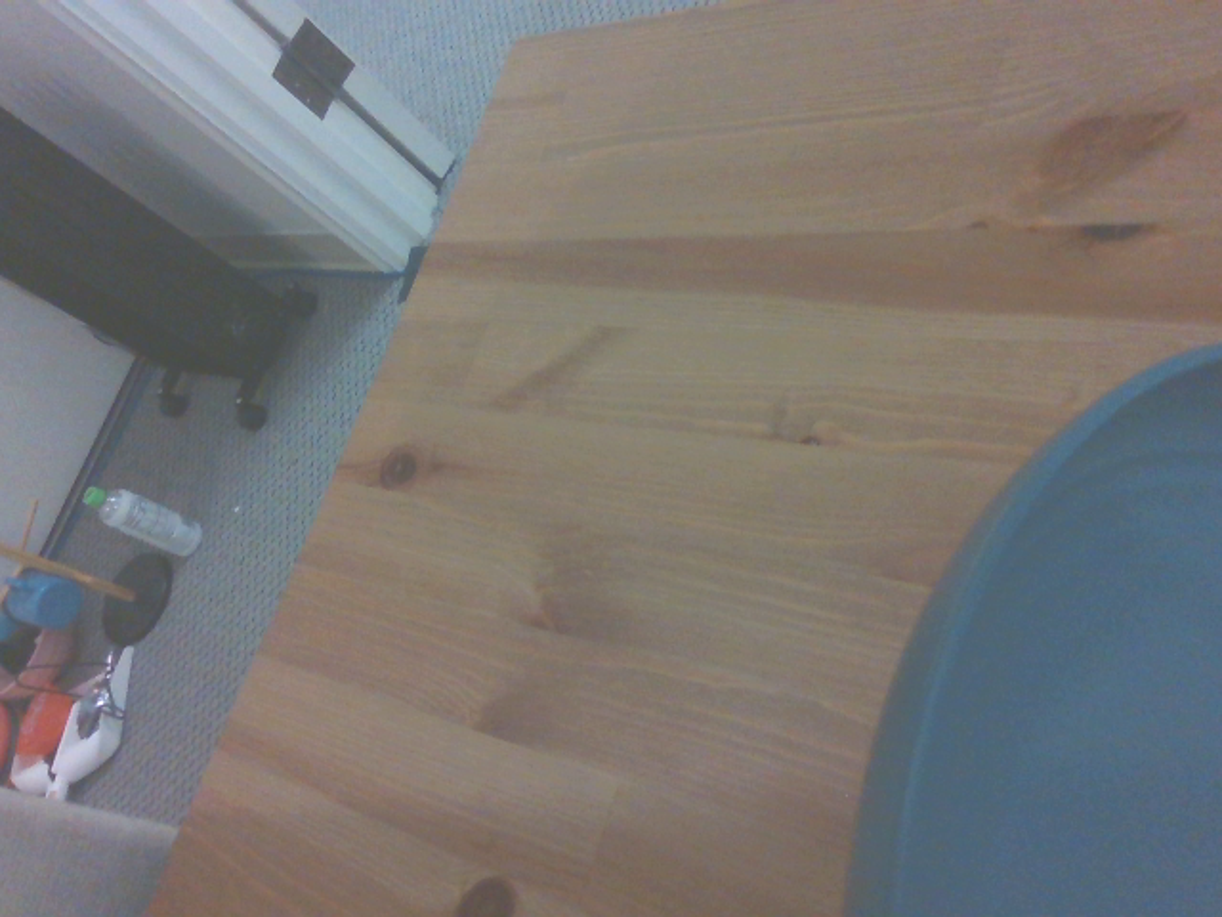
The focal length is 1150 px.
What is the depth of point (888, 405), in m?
0.434
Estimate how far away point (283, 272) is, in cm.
232.4
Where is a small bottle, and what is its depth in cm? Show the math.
Pixel: (144, 522)
Edge pixels: (87, 493), (198, 544)
Size in pixels = √((198 - 87)² + (544 - 493)²) = 122 px
True size ≈ 20.2 cm
Distance from the camera = focal length × true size / size in pixels = 1150 × 20.2 / 122 = 190.4 cm
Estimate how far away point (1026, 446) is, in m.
0.397
